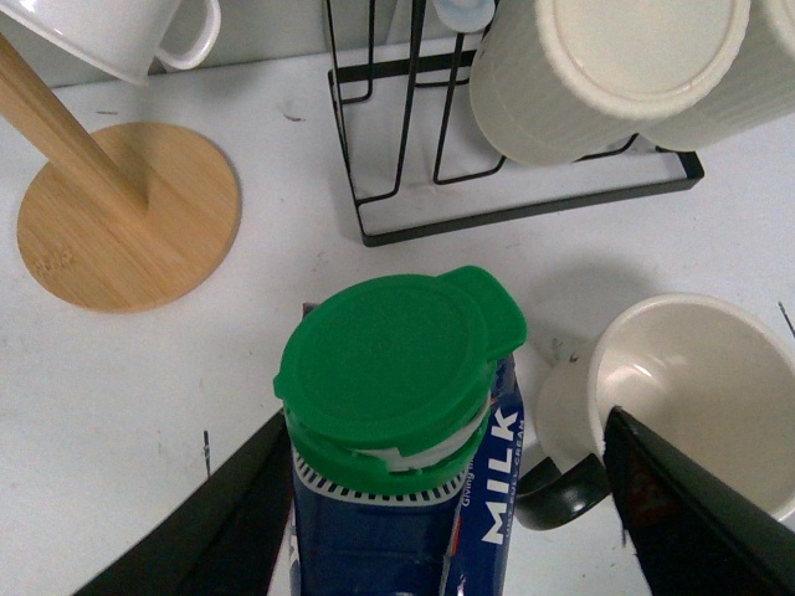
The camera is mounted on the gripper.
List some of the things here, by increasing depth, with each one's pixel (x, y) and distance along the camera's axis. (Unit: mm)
blue bottle with green cap: [384, 386], 80 mm
blue milk carton: [480, 544], 136 mm
white cup: [553, 81], 171 mm
white cup: [122, 39], 189 mm
white cup: [758, 88], 196 mm
white cup: [699, 371], 243 mm
wooden mug tree: [121, 217], 277 mm

